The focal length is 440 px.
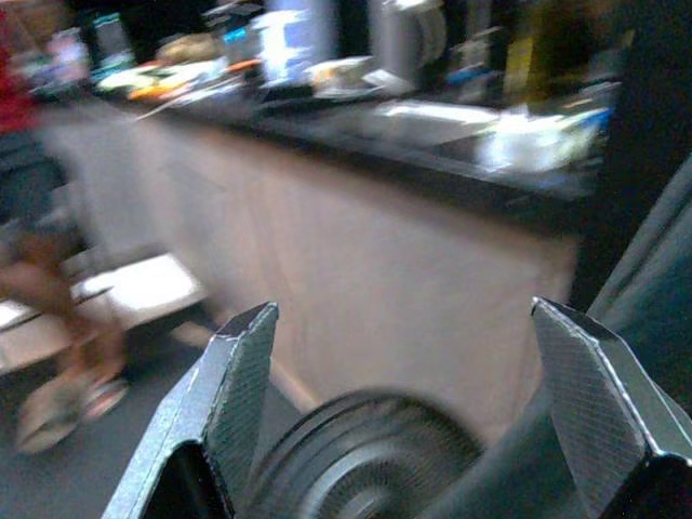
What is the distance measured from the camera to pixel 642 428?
69 mm

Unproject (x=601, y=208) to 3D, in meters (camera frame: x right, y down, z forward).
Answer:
(0.208, -0.042, 0.370)

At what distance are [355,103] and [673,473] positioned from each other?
100.9 centimetres

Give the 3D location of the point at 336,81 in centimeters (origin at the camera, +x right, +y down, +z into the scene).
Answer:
(-3.9, -44.5, 111.2)

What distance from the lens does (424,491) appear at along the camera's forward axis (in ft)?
1.585

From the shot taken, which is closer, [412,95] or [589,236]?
[589,236]

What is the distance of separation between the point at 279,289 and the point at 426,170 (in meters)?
0.588

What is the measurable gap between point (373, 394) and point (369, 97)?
30.38 inches

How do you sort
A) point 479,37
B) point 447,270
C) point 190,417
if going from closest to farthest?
point 190,417
point 447,270
point 479,37

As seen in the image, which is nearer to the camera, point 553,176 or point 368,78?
point 553,176

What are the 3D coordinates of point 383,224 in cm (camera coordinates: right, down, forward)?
(4.8, -5.3, 69.1)

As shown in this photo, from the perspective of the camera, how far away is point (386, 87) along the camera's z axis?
106.7cm

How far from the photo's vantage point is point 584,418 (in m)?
0.083

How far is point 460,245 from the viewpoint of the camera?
0.577m

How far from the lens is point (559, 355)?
95 millimetres

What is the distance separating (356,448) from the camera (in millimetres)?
470

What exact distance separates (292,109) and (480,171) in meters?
0.525

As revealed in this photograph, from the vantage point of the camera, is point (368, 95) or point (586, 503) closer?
point (586, 503)

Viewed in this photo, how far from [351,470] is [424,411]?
10.5cm

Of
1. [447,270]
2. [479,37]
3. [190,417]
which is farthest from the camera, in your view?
[479,37]

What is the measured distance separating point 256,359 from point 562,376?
0.215 ft

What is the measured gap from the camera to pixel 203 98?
1059 millimetres

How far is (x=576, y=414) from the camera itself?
8.7 centimetres
